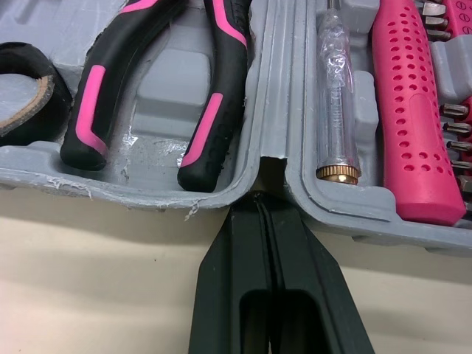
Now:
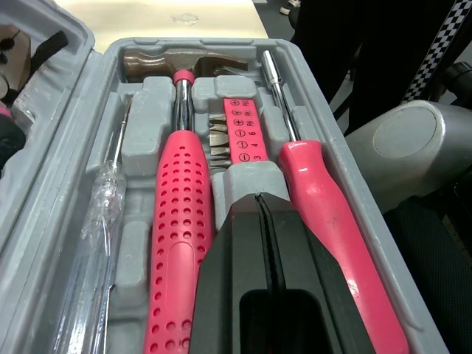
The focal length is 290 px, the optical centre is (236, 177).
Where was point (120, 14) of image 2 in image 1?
out of view
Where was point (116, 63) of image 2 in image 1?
out of view
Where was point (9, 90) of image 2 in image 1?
out of view
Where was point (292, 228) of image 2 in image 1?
on the gripper
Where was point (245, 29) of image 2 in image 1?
out of view
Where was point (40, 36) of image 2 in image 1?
out of view
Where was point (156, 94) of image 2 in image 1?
out of view
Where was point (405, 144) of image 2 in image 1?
out of view
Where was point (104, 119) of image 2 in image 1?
out of view
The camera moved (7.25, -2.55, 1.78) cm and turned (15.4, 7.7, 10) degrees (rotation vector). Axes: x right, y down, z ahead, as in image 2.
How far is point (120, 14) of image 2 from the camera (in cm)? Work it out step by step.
Same point in image 1: out of view, so can't triangulate
Depth ≈ 23.2 cm
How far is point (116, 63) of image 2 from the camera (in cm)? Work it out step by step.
Same point in image 1: out of view, so can't triangulate
Depth ≈ 15.4 cm
